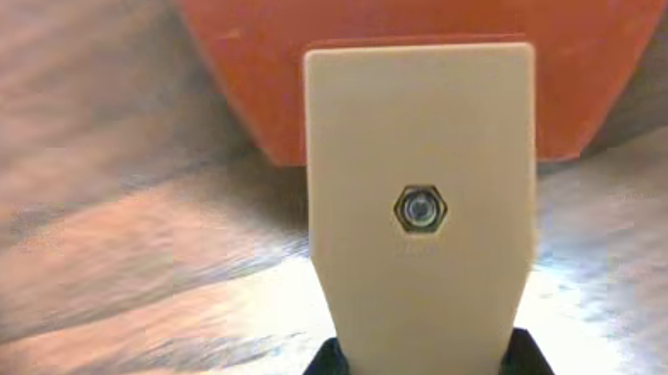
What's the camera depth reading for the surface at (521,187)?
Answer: About 7.6 centimeters.
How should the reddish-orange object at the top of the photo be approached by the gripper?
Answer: Slowly, avoiding a collision.
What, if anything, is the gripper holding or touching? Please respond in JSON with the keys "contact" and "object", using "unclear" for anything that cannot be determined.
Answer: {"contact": "unclear", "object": "unclear"}
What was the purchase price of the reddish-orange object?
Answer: The photo cannot show its price.
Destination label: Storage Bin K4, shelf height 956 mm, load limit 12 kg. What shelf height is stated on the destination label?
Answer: The stated shelf height is 956 mm.
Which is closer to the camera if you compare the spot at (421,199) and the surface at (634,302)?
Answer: The spot at (421,199).
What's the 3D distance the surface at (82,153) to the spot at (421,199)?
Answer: About 8.0 centimeters.
